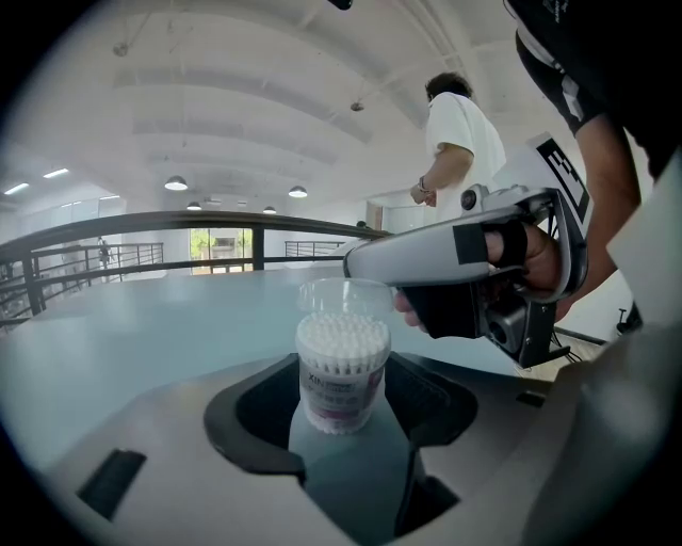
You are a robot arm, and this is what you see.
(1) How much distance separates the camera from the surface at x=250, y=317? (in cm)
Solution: 28 centimeters.
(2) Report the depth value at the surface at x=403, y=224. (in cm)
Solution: 508 centimeters.
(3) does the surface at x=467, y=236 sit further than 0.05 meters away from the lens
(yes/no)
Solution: Yes.
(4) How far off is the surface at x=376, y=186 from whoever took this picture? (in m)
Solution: 3.72 meters.
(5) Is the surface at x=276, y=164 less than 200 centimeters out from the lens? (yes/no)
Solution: No.
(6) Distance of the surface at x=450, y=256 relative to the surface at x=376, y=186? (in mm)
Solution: 4353 millimeters.
